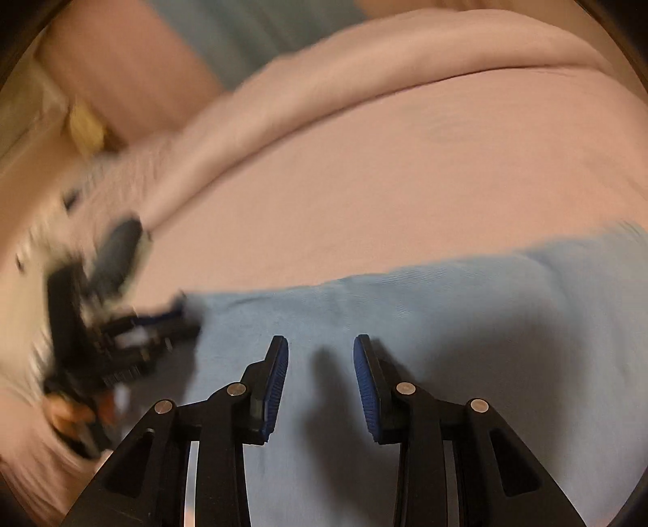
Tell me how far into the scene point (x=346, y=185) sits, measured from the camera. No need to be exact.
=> 248 millimeters
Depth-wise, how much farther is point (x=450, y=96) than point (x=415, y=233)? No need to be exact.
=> 72 millimeters
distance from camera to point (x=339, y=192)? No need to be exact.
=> 248 millimeters
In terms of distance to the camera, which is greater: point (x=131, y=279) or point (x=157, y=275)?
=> Point (x=131, y=279)
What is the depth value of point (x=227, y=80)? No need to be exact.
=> 795 millimeters
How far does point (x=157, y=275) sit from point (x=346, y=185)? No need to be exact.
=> 369 millimeters
